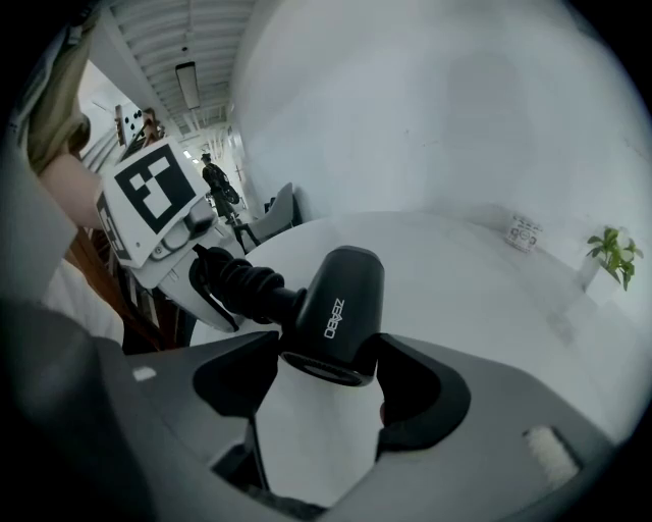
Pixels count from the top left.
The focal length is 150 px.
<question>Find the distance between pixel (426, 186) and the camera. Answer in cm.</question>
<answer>~39 cm</answer>
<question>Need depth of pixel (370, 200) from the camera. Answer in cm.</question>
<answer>~60 cm</answer>
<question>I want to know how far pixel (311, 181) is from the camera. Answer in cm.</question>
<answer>~87 cm</answer>
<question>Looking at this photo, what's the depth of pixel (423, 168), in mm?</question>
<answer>~375 mm</answer>
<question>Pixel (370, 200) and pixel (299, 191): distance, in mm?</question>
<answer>~649 mm</answer>
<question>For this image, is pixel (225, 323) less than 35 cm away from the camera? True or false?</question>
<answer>true</answer>
